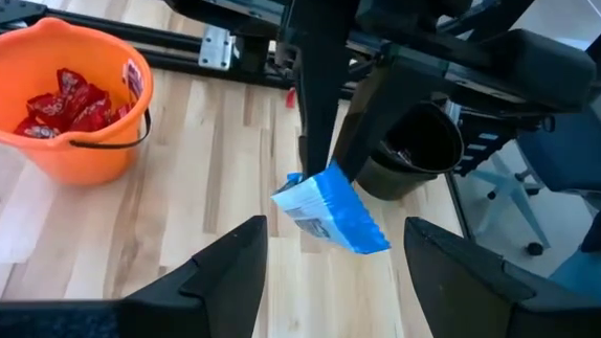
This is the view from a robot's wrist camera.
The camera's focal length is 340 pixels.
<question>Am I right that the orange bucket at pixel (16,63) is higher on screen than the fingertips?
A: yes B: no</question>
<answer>A</answer>
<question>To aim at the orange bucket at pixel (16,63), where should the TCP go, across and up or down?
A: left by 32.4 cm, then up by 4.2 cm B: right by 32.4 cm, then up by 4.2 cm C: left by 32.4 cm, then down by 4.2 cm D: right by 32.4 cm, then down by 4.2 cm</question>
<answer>A</answer>
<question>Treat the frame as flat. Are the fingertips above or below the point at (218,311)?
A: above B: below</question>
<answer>A</answer>
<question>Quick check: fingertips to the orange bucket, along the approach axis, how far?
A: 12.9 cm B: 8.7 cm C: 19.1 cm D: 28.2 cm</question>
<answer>D</answer>
